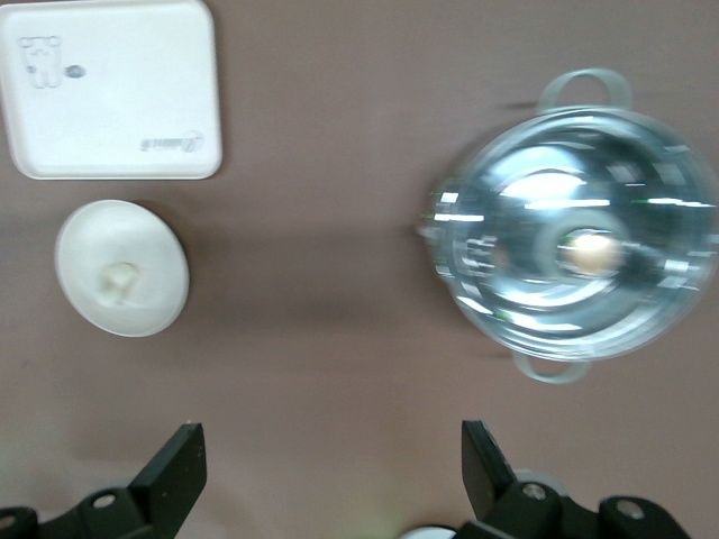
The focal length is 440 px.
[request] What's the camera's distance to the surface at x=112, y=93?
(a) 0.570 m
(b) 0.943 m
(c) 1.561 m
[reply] a
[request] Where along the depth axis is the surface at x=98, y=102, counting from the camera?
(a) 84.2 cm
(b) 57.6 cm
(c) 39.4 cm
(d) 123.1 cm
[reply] b
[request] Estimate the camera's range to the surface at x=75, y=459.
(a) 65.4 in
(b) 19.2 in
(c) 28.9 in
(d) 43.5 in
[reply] c
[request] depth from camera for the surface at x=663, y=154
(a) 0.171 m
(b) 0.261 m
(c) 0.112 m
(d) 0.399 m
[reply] d
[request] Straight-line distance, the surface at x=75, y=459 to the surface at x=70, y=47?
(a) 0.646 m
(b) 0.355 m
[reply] a
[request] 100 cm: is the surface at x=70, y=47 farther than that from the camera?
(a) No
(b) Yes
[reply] a
